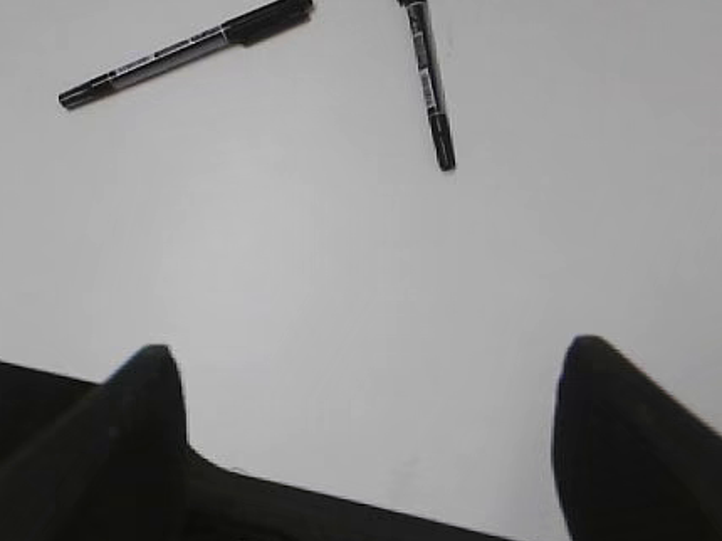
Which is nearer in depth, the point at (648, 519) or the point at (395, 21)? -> the point at (648, 519)
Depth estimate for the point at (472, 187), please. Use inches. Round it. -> 16 inches
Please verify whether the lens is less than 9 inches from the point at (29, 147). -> no
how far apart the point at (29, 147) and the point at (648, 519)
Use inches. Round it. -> 16 inches
